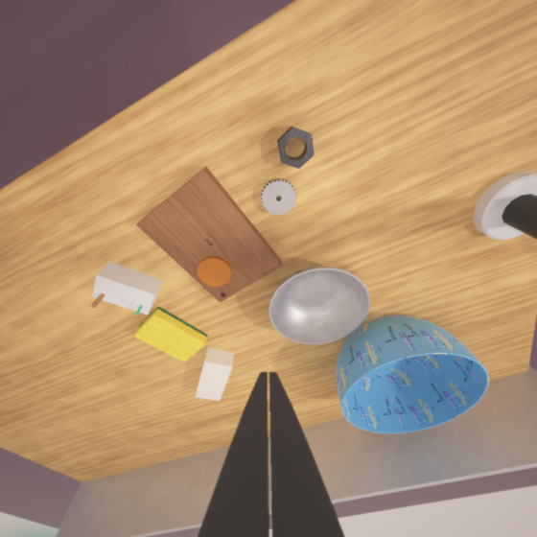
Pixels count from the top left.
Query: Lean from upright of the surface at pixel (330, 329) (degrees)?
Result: ~31°
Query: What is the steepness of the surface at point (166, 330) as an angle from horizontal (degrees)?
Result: ~1°
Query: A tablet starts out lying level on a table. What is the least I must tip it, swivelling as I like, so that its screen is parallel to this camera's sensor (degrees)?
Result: ~33°
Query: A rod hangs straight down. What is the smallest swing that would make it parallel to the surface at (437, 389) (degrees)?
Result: ~10°
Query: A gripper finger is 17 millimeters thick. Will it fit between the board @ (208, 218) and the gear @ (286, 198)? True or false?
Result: true
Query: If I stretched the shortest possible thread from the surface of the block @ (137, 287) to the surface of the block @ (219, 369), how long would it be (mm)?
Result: ~142 millimeters
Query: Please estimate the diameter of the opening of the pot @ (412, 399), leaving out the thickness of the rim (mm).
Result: ~230 millimeters
